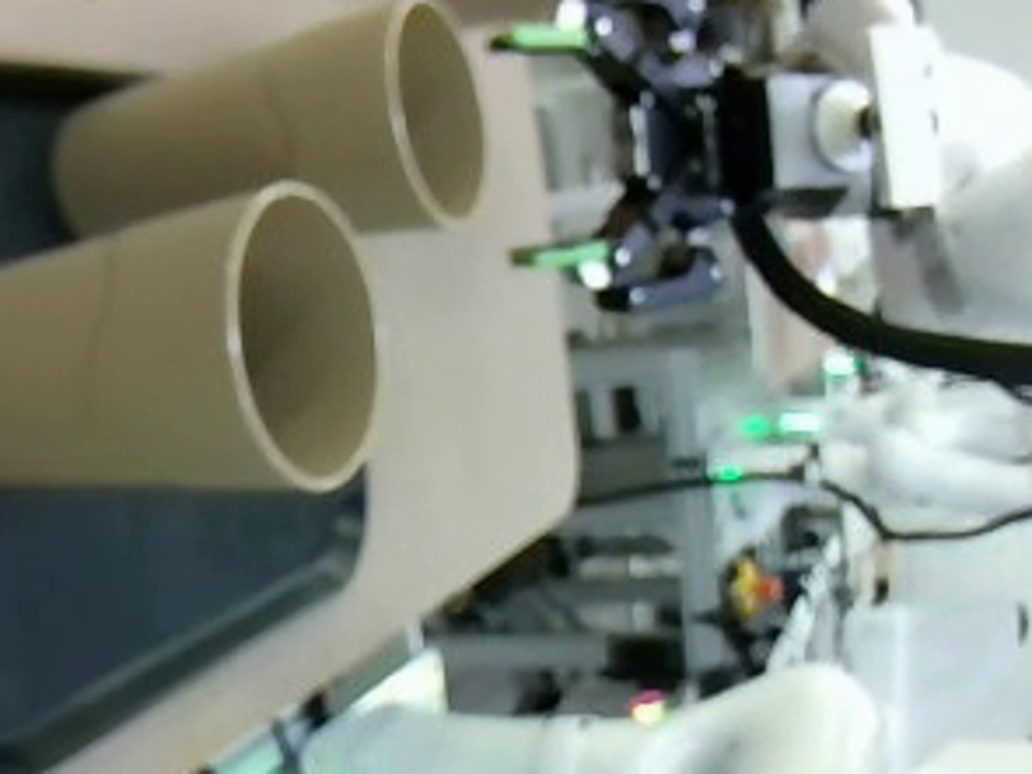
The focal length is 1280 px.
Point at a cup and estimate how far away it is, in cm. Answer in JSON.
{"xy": [197, 344], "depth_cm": 32.0}
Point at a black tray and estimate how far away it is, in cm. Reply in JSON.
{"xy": [43, 607], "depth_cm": 48.4}
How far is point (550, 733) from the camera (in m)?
0.944
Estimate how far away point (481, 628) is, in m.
2.857
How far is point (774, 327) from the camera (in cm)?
203.1
